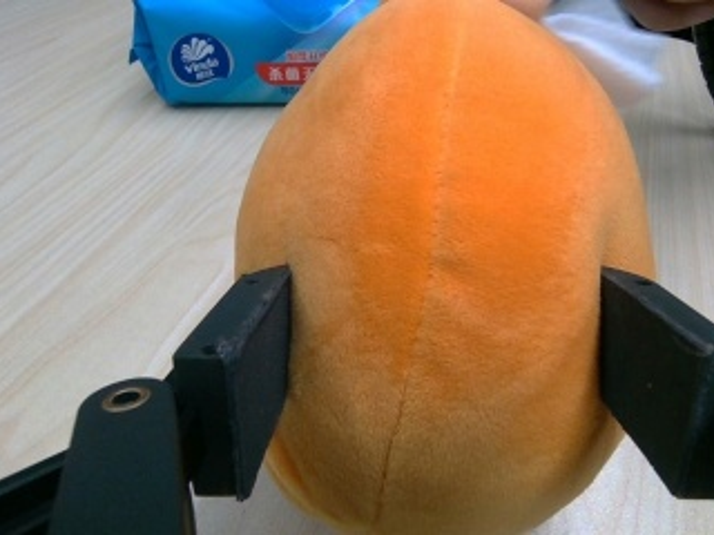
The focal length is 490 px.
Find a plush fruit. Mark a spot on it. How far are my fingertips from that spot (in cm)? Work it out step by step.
Where the fingertips would meet: at (438, 299), depth ≈ 11.4 cm
Plush fruit: at (436, 224), depth ≈ 8.1 cm
Ahead = object depth - fingertip depth = 8.1 - 11.4 = -3.3 cm
Right of the fingertips ≈ -0.3 cm
Down from the fingertips ≈ -1.5 cm
Distance = sqrt(ahead^2 + right^2 + down^2) = sqrt((-3.3)^2 + (-0.3)^2 + (-1.5)^2) = 3.6 cm
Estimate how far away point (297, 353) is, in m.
0.088
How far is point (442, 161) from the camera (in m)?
0.082
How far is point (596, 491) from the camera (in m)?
0.148
